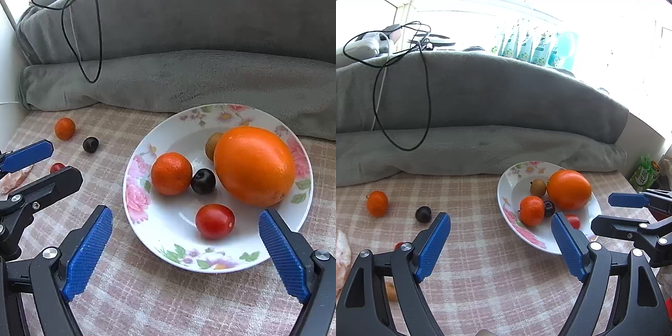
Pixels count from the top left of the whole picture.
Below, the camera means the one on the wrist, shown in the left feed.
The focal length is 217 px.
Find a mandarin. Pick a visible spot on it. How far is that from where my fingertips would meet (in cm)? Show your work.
Where the fingertips would meet: pixel (186, 211), depth ≈ 12.9 cm
Mandarin: pixel (170, 172), depth ≈ 19.5 cm
Ahead = object depth - fingertip depth = 19.5 - 12.9 = 6.6 cm
Right of the fingertips ≈ -1.3 cm
Down from the fingertips ≈ -1.8 cm
Distance = sqrt(ahead^2 + right^2 + down^2) = sqrt(6.6^2 + (-1.3)^2 + (-1.8)^2) = 7.0 cm
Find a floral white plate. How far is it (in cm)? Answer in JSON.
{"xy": [168, 239], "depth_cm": 17.3}
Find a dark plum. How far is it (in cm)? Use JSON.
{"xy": [90, 144], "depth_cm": 28.2}
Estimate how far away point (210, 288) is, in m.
0.161
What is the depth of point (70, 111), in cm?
37.3
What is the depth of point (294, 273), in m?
0.067
